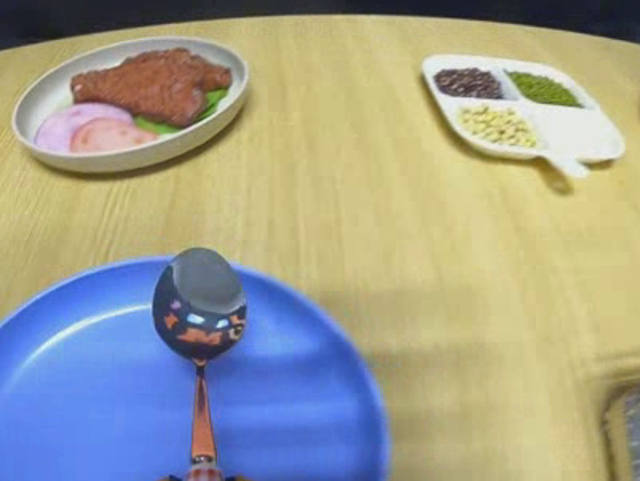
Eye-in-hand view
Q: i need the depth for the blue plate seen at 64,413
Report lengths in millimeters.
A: 215
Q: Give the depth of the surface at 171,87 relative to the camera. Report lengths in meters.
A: 0.402
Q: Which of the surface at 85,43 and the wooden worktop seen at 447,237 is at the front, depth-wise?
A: wooden worktop seen at 447,237
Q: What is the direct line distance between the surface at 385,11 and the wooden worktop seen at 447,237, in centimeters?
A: 48.5
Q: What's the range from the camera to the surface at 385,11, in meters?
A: 0.651
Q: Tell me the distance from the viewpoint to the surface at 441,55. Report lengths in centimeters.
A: 51.4
